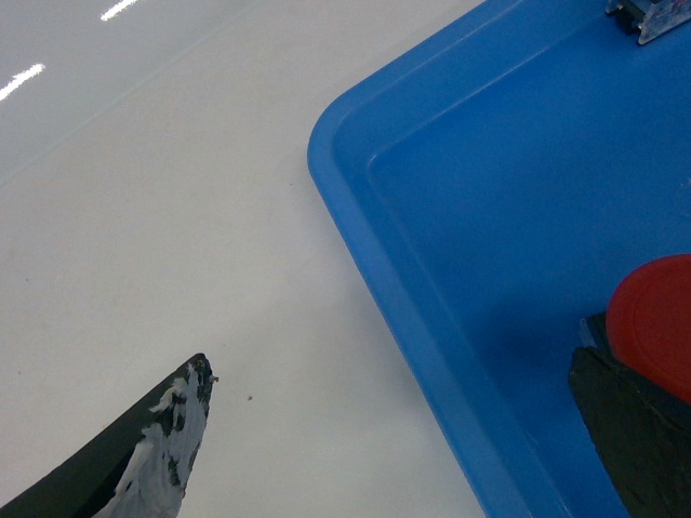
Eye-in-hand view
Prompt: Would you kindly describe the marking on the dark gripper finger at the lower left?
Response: Patchy, ragged whitish-grey areas

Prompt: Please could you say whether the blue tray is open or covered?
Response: The blue tray is open, with no lid over it.

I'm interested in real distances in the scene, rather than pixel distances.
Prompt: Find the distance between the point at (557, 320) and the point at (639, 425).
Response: 10.8 cm

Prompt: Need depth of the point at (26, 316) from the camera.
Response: 29.1 cm

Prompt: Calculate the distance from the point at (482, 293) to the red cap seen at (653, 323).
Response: 9.0 cm

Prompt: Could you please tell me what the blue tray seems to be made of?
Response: Smooth plastic

